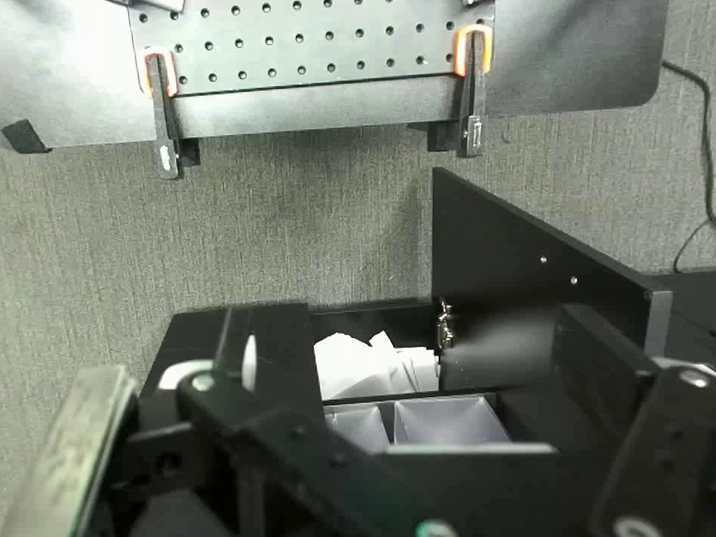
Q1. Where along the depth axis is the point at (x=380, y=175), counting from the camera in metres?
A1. about 1.30m

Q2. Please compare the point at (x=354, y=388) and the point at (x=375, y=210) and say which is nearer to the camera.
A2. the point at (x=354, y=388)

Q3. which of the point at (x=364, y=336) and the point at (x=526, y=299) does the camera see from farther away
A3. the point at (x=364, y=336)

